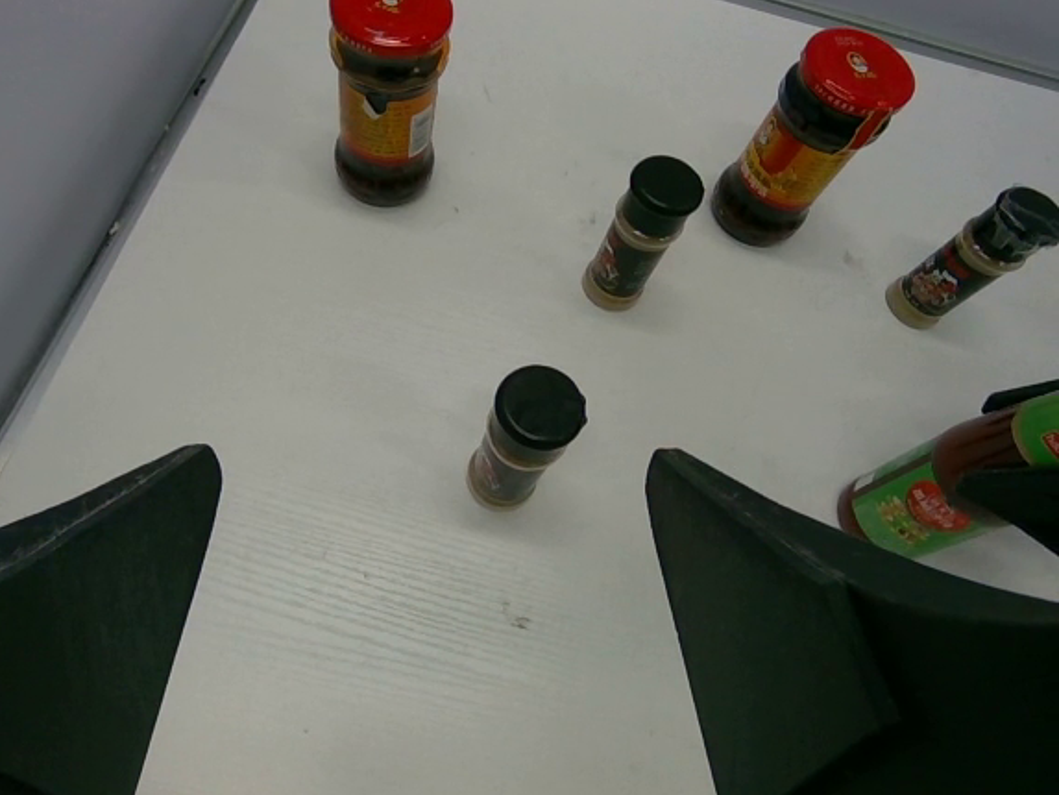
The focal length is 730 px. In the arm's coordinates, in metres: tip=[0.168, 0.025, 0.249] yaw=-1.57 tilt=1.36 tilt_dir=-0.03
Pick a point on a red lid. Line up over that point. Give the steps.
Red lid: at (390, 10)
Going straight down, the gripper lands at: (389, 629)
Gap right in the picture ~ -0.019 m
Gap up in the picture ~ 0.291 m
Picture right, in the arm's axes = (cos(yaw), sin(yaw)) = (cos(-1.57), sin(-1.57)) = (0.001, -1.000)
Picture up, in the arm's axes = (-sin(yaw), cos(yaw)) = (1.000, 0.001)
Move = gap right * picture right + gap up * picture up = -0.019 * (0.001, -1.000) + 0.291 * (1.000, 0.001) = (0.291, 0.019) m
Target = tip + move = (0.168, 0.025) + (0.291, 0.019) = (0.459, 0.044) m
Distance to move = sqrt(0.291**2 + 0.019**2) = 0.292 m
Already lined up (within 0.02 m)? 0.292 >= 0.02, so no
